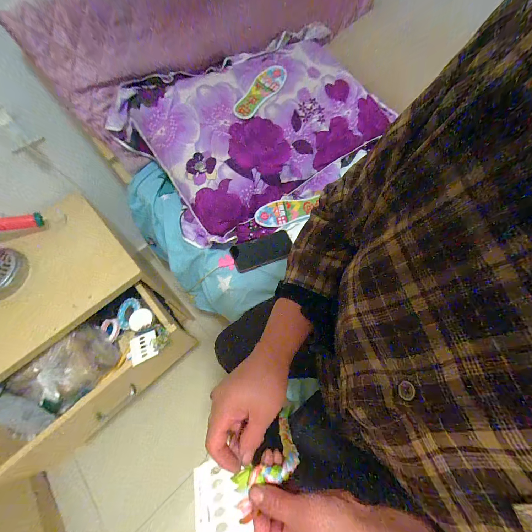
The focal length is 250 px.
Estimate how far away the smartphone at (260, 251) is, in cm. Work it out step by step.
Edges: (234, 260), (291, 241)
True size across the view ≈ 15.6 cm
Size in pixels = √((291 − 234)² + (260 − 241)²) = 60 px
Depth = focal length × true size ÷ size in pixels = 250 × 15.6 ÷ 60 = 65.0 cm
